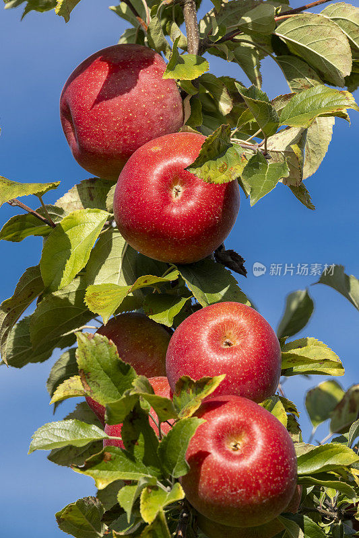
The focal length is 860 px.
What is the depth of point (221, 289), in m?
0.509
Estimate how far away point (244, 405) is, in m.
0.425
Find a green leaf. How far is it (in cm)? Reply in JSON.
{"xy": [118, 293], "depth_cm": 49.3}
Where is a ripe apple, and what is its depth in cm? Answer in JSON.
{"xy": [118, 106], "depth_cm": 54.1}
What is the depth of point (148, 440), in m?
0.419
